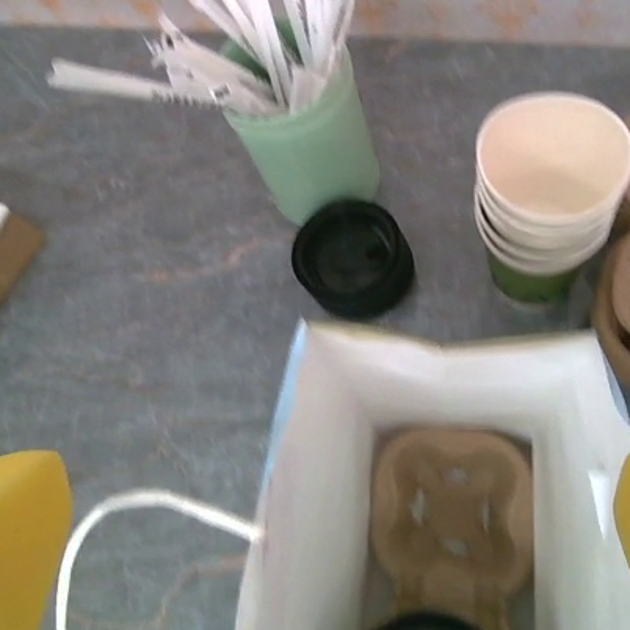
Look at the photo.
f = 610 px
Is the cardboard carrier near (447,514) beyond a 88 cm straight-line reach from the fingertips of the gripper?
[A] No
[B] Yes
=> [A] No
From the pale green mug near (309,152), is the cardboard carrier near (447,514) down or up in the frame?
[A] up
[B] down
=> [B] down
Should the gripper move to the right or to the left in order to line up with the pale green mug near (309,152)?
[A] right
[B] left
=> [B] left
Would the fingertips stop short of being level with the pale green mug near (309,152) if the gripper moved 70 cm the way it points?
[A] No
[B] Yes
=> [A] No
